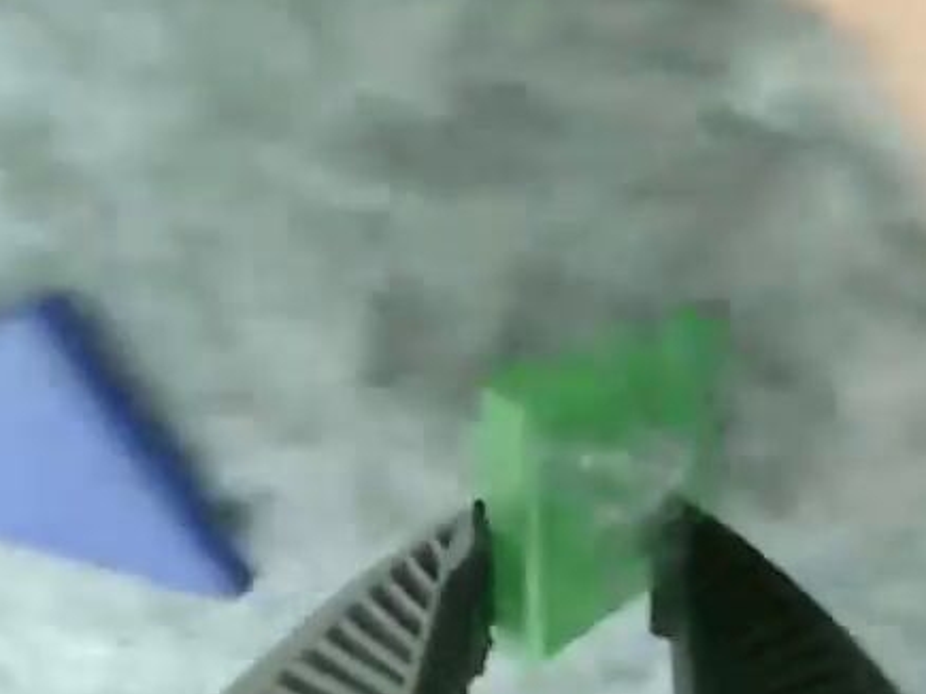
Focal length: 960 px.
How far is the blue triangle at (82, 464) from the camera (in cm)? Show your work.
Actual span ≈ 2.8 cm
Endpoints: (58, 554), (114, 349)
Span in pixels = √((114 - 58)² + (554 - 349)²) = 213 px
Distance = focal length · actual span / span in pixels = 960 · 2.8 / 213 = 12.6 cm
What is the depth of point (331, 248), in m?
0.118
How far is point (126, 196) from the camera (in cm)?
11.5
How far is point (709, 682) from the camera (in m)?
0.097
